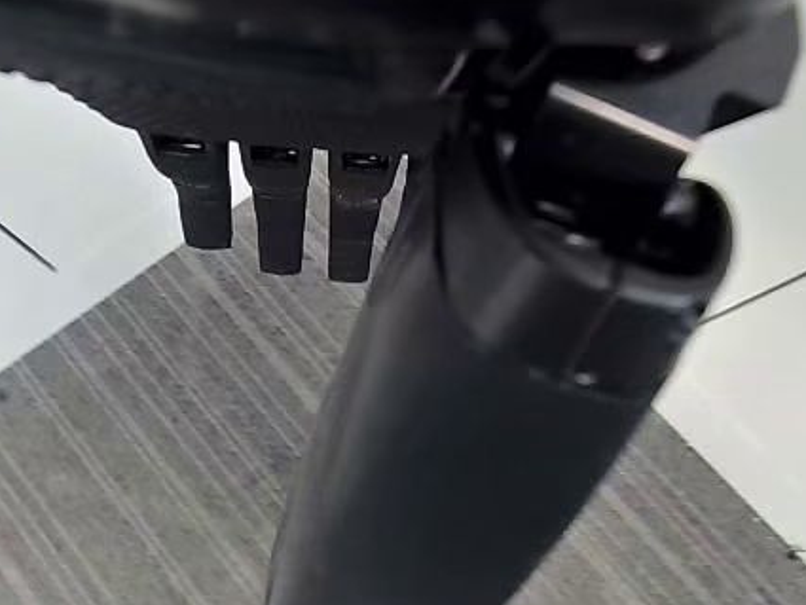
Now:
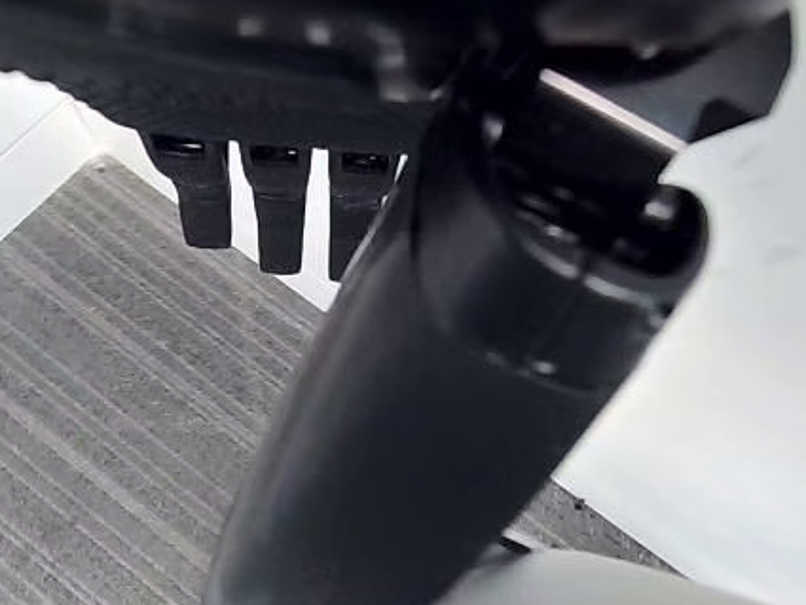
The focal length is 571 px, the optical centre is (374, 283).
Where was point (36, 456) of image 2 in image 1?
[275, 389]
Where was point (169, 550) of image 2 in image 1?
hidden
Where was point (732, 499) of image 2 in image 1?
out of view
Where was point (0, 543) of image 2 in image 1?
[234, 463]
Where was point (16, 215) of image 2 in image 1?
hidden
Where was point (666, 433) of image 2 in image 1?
out of view
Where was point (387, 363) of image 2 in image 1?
on the gripper
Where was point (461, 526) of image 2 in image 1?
on the gripper
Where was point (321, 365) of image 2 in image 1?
on the gripper
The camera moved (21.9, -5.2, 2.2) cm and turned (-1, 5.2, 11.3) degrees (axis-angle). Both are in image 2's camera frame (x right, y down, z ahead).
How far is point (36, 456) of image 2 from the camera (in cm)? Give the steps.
Same point in image 1: (275, 389)
Lens distortion: small
Without the rotation = (275, 389) rotated by (1, -5.2, -11.3) degrees = (244, 403)
Disparity in x = 244 − 36 = 208 px
Pixels from centre = 244 − 374 = -130 px
Depth = (focal length × move right − pixels from centre × move ahead) ÷ disparity = (571 × 21.9 − (-130) × 2.2) ÷ 208 = (12504.9 − (-286)) ÷ 208 = 12790.9 ÷ 208 = 61.5 cm
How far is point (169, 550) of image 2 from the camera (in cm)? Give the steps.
Same point in image 1: hidden, so can't triangulate
Estimated depth ≈ 60.5 cm
